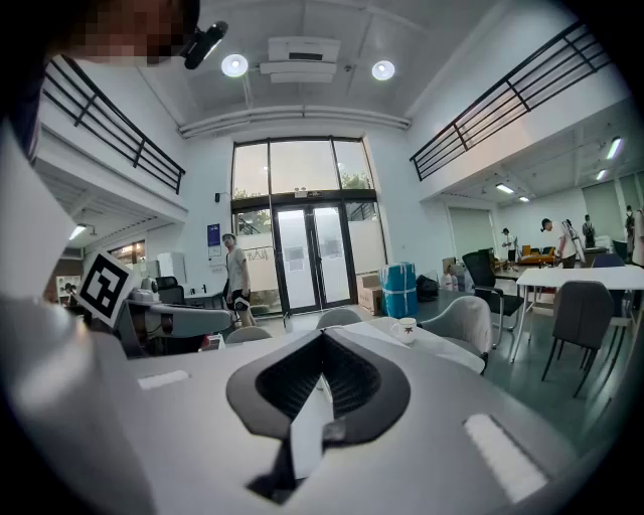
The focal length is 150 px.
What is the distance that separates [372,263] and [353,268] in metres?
0.476

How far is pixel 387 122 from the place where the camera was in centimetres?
294.2

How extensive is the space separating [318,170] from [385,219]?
1920mm

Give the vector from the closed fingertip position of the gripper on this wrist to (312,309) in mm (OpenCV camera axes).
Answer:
(-263, 1096, 3033)

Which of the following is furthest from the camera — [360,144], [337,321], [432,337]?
[360,144]

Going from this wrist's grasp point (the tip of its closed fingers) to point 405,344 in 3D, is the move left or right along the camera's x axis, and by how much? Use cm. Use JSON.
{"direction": "right", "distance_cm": 33.4}

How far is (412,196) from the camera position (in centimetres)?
322.4

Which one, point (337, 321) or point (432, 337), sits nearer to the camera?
point (432, 337)

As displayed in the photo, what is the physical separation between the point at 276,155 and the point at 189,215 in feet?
7.870

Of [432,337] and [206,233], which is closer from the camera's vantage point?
[432,337]

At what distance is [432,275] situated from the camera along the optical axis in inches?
122.70

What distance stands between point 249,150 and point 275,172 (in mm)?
1026

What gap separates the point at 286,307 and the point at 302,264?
97.4 cm

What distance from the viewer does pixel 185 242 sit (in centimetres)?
253.5

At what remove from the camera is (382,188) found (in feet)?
10.356

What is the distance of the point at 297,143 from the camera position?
3.263 metres

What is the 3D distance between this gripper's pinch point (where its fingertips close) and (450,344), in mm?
655

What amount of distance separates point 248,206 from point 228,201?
0.436 meters

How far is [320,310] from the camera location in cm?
316.2

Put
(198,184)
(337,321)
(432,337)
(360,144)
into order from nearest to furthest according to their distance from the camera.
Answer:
(432,337), (337,321), (198,184), (360,144)

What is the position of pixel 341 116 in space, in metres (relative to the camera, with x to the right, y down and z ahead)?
(0.386, -3.270, 2.812)

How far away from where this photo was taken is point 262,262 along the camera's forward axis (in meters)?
2.974

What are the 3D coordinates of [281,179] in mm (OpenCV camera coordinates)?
(-991, -1723, 3162)

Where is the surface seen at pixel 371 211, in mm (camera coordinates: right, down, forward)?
(1096, -1031, 3411)

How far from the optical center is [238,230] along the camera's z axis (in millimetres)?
3013

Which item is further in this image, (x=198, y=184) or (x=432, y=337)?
(x=198, y=184)

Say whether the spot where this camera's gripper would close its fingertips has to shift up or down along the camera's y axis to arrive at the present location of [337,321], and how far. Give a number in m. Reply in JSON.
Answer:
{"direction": "down", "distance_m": 0.389}
